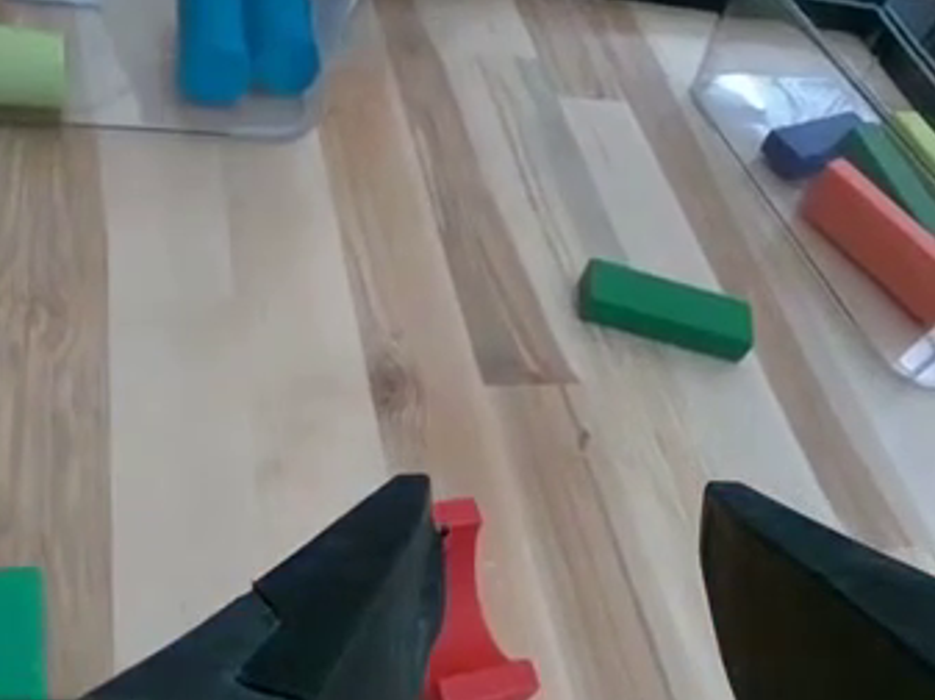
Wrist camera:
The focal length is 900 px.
Sweeping the gripper from the image's left edge toward its right edge, which object does it meet first, the red block located at <853, 215> or the green block located at <645, 304>?
[A] the red block
[B] the green block
B
If this photo were mirrored by mistake, on which side of the green block located at <645, 304> would the red block located at <853, 215> appear, left or right?
[A] right
[B] left
B
